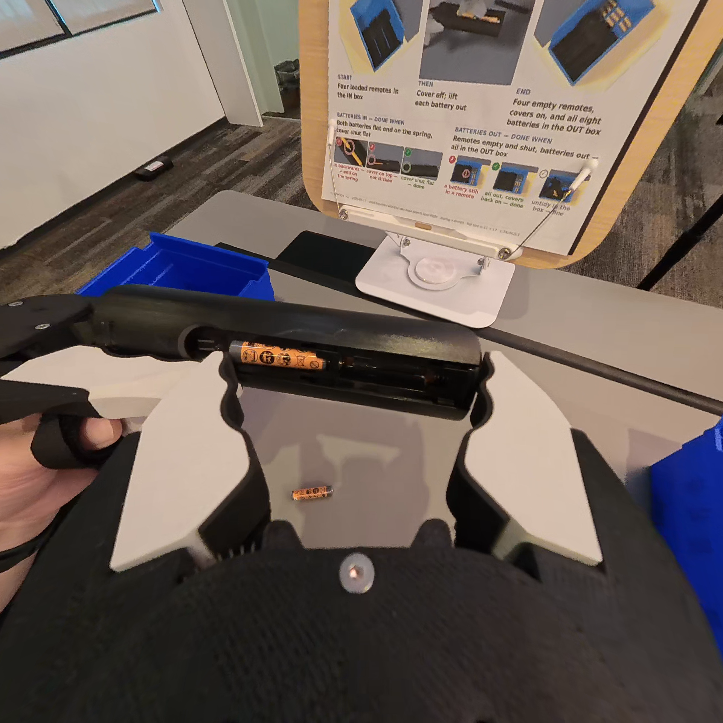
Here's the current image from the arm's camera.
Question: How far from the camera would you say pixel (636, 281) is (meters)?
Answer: 1.39

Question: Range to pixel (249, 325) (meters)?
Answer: 0.13

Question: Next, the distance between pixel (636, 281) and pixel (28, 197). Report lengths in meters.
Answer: 3.52

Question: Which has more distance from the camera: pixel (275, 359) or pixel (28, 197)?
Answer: pixel (28, 197)

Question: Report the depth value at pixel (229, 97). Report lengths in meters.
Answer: 2.72

